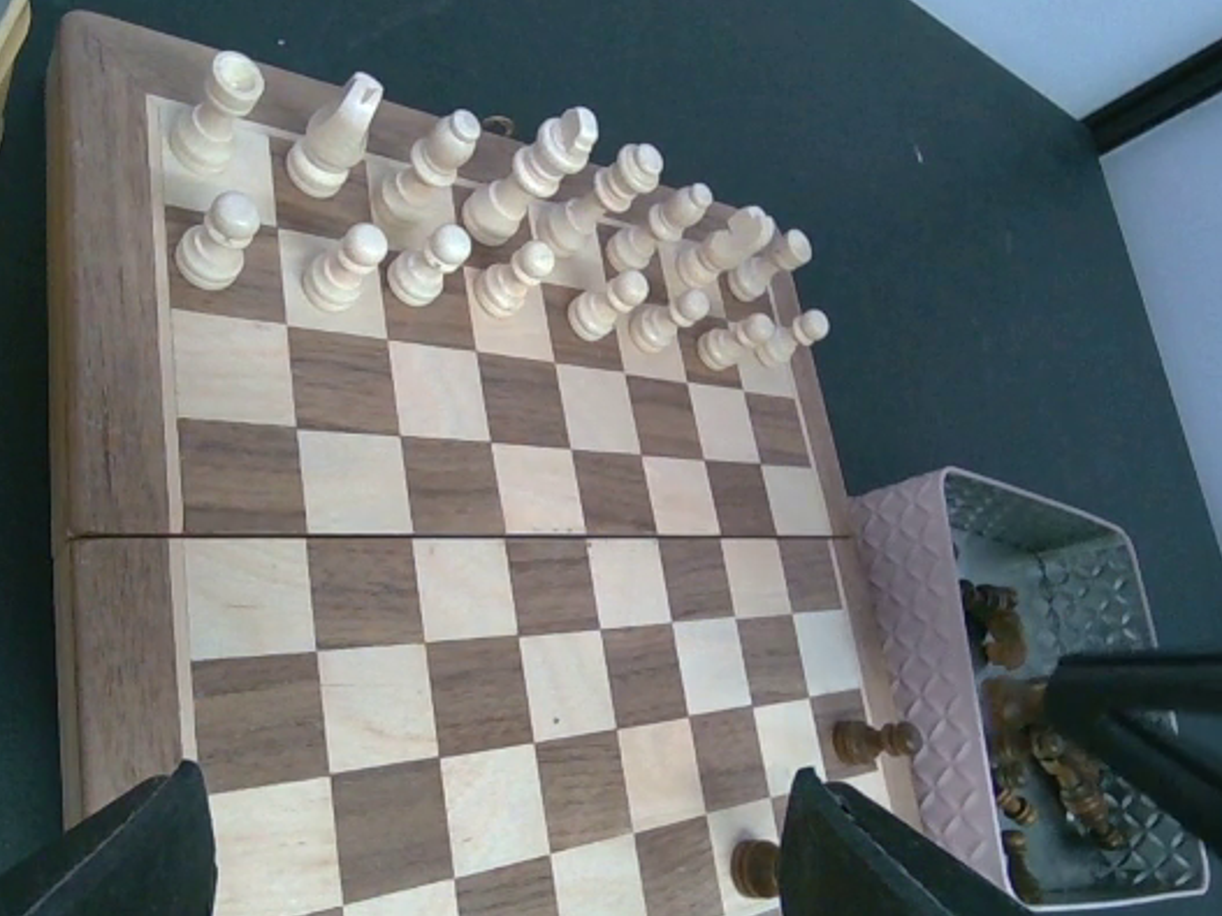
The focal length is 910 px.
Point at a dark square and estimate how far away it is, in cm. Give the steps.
Location: (390, 808)
Edge pixels: (381, 768), (400, 889)
Apparent size = √((400 - 381)² + (889 - 768)²) = 122 px
True size ≈ 2.9 cm
Distance from the camera = focal length · true size / apparent size = 910 · 2.9 / 122 = 21.6 cm
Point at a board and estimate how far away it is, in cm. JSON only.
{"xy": [488, 601], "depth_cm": 25.5}
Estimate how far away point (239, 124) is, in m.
0.252
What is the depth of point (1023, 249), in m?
0.610
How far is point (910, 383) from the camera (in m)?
0.471
